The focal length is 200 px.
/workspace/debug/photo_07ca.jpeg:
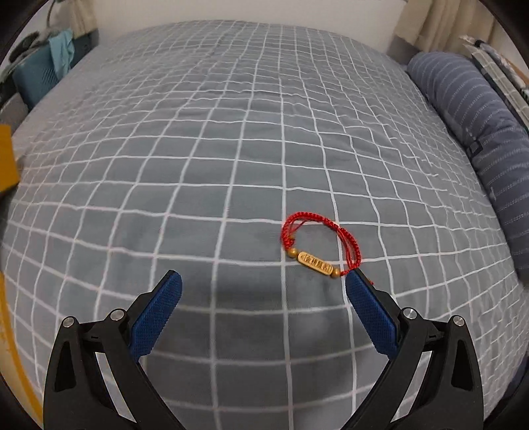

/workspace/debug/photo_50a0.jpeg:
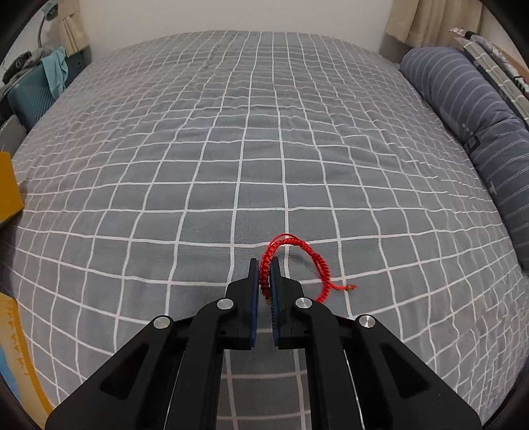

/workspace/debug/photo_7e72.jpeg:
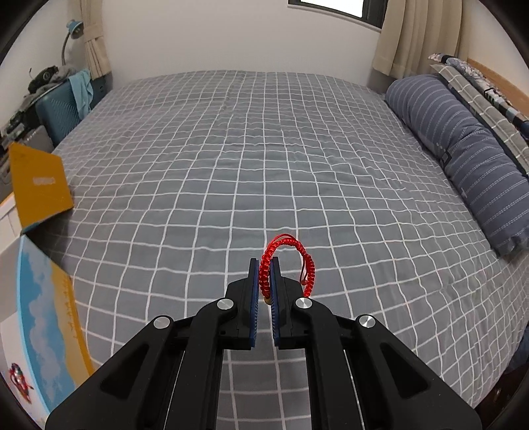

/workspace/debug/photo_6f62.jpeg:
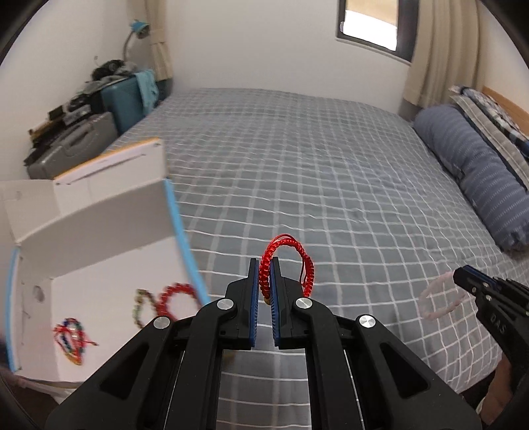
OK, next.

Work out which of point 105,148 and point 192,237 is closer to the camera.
point 192,237
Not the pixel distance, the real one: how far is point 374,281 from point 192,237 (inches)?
12.6
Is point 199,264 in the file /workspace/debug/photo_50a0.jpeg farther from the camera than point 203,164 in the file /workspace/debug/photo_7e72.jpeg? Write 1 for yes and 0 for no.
0
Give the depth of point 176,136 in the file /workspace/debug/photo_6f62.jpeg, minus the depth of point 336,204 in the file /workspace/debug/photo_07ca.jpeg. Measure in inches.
19.1
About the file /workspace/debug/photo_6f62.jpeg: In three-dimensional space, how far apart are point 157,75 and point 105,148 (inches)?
21.2
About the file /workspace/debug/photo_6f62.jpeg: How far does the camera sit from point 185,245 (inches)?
7.5
